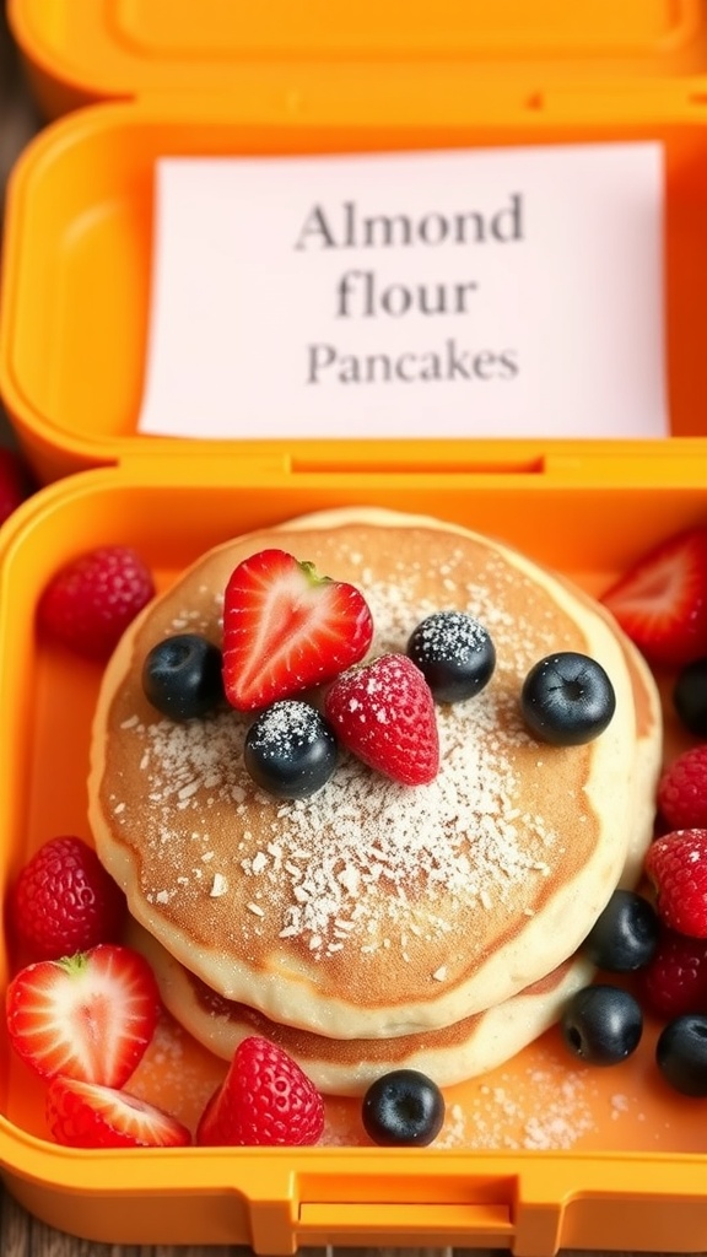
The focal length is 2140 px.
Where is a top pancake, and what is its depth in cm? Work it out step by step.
Location: (365, 837)
Edges: (119, 883), (633, 721)
Span in the image = sqrt((633 - 119)**2 + (883 - 721)**2) = 539 px
Real span ~ 8.9 cm
Depth = focal length * real span / span in the image = 2140 * 8.9 / 539 = 35.3 cm
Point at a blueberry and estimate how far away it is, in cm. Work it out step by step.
Location: (291, 749)
Edges: (287, 699), (293, 797)
Span in the image = sqrt((293 - 287)**2 + (797 - 699)**2) = 98 px
Real span ~ 1.6 cm
Depth = focal length * real span / span in the image = 2140 * 1.6 / 98 = 34.9 cm
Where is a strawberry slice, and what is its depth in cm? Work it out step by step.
Location: (287, 629)
Edges: (224, 681), (345, 582)
Span in the image = sqrt((345 - 224)**2 + (681 - 582)**2) = 156 px
Real span ~ 2.6 cm
Depth = focal length * real span / span in the image = 2140 * 2.6 / 156 = 35.7 cm
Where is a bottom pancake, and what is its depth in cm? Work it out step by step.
Location: (363, 1052)
Edges: (163, 1003), (538, 1037)
Span in the image = sqrt((538 - 163)**2 + (1037 - 1003)**2) = 377 px
Real span ~ 6.1 cm
Depth = focal length * real span / span in the image = 2140 * 6.1 / 377 = 34.6 cm
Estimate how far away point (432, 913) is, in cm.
34.5
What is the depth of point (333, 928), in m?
0.344
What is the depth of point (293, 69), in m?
0.435
